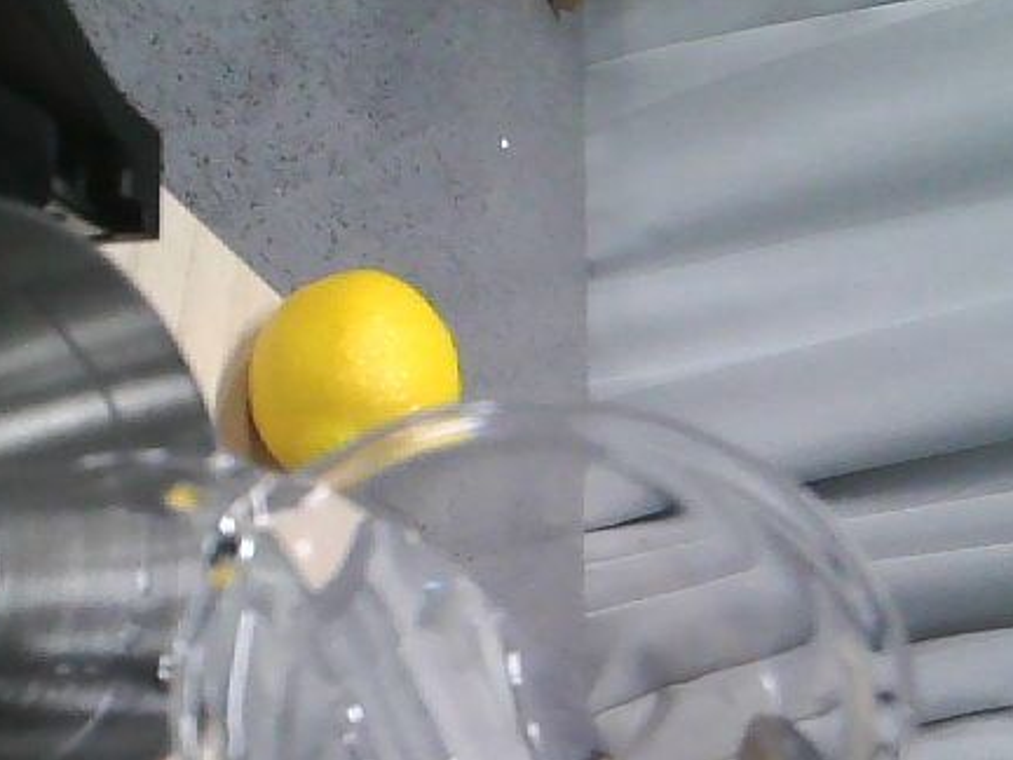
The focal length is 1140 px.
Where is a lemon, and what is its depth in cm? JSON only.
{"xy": [355, 353], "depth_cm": 33.5}
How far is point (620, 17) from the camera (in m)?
0.865
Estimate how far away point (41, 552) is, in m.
0.101
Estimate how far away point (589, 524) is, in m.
0.112
